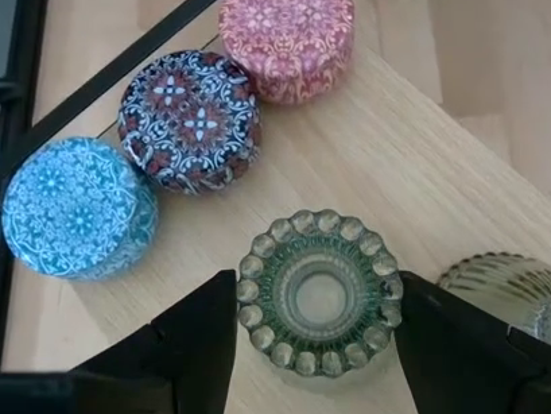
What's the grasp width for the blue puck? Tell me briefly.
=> About 6.5 cm across.
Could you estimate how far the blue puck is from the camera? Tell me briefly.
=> Roughly 18.4 cm.
